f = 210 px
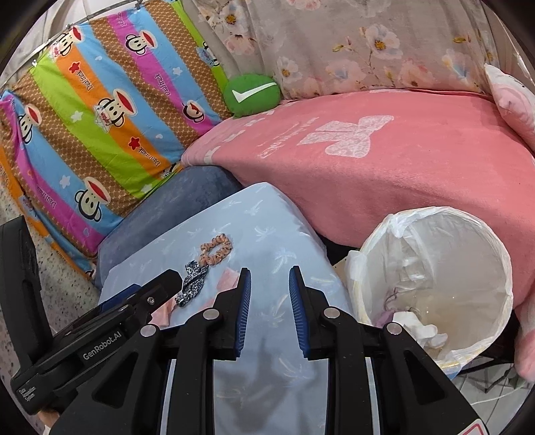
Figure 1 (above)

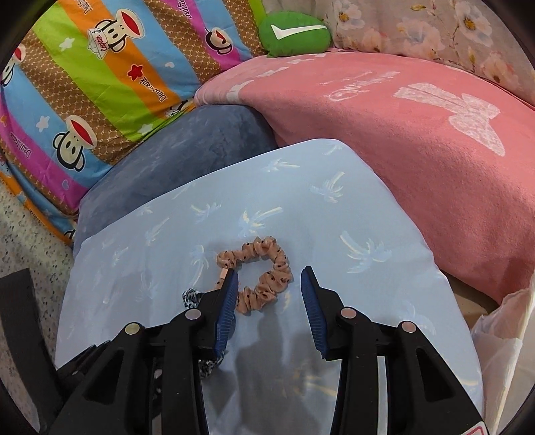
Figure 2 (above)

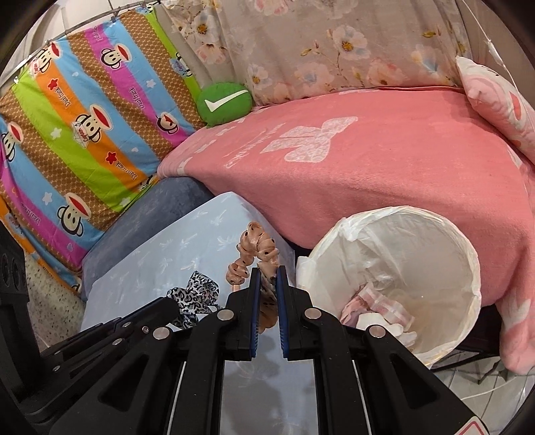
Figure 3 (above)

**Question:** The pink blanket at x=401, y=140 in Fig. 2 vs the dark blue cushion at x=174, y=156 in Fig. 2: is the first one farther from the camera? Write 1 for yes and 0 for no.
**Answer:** 0

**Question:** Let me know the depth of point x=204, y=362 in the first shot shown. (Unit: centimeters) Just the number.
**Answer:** 5.6

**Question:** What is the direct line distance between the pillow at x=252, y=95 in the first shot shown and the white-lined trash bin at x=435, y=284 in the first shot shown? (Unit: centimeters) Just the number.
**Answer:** 126.3

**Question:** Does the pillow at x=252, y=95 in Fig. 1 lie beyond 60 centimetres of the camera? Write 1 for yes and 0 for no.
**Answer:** 1

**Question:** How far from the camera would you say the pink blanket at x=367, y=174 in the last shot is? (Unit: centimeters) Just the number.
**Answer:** 33.0

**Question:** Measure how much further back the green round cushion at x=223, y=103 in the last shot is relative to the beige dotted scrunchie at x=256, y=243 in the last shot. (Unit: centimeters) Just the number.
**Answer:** 95.6

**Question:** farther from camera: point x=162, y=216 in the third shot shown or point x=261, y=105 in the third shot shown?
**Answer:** point x=261, y=105 in the third shot shown

